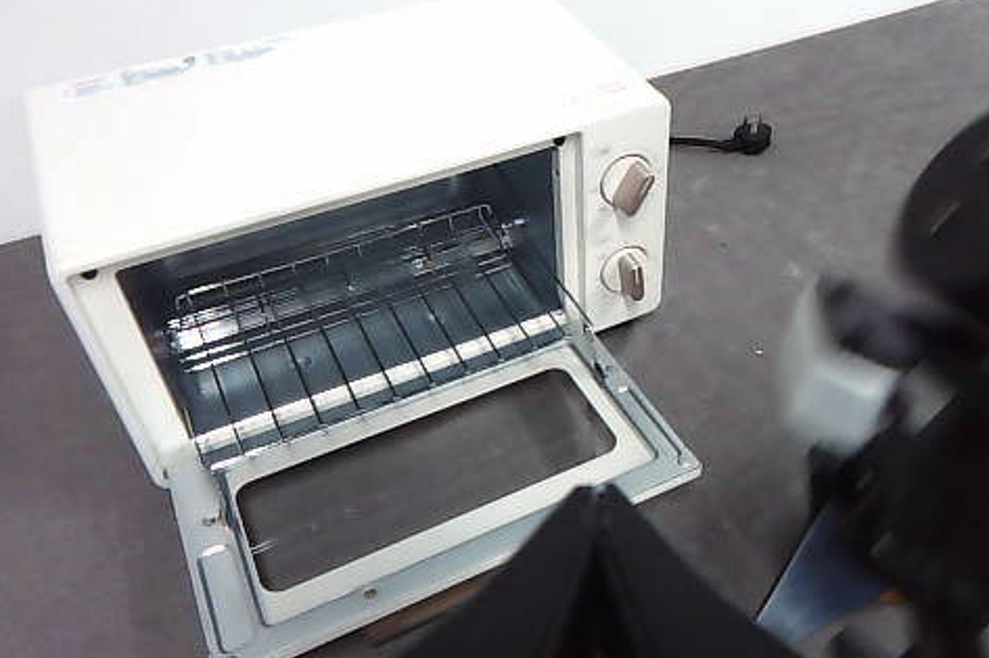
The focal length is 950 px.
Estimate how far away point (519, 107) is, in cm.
57.9
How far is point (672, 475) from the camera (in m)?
0.57
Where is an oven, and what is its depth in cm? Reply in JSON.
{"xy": [343, 249], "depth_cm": 72.8}
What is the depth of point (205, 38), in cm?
80.5
